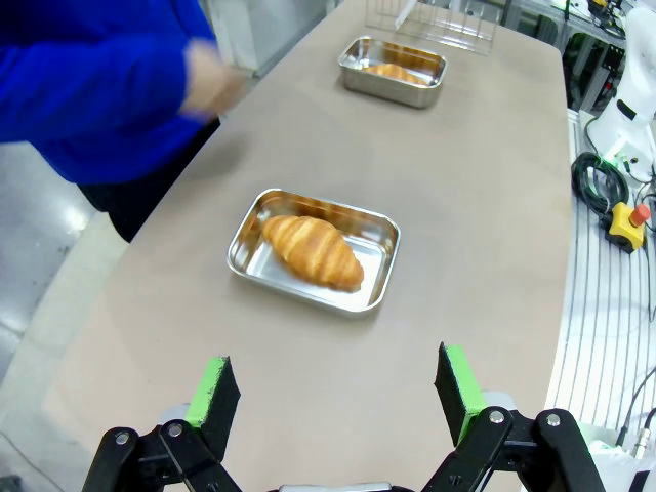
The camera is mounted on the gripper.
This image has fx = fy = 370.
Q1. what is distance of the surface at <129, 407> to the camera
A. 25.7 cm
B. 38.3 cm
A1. B

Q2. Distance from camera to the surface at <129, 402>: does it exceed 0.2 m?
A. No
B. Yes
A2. B

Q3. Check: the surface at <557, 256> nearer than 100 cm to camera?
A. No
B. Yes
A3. B

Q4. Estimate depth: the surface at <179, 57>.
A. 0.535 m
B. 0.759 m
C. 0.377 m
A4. C

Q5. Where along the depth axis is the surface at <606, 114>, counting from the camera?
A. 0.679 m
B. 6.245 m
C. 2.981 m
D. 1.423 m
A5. A

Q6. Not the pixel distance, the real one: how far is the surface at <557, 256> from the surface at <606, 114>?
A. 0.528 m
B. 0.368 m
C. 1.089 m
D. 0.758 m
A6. A

